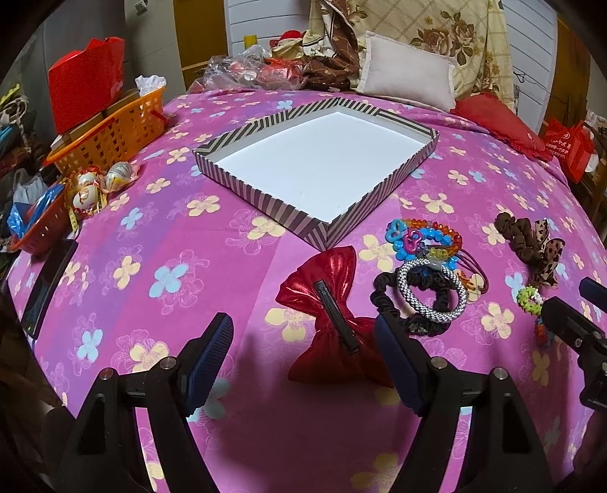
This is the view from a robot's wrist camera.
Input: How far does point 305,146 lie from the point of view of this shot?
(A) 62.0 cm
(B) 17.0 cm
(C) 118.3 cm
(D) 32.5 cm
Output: (D)
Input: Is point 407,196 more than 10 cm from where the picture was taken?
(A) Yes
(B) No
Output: (A)
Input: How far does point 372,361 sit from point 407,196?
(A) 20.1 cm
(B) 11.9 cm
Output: (A)
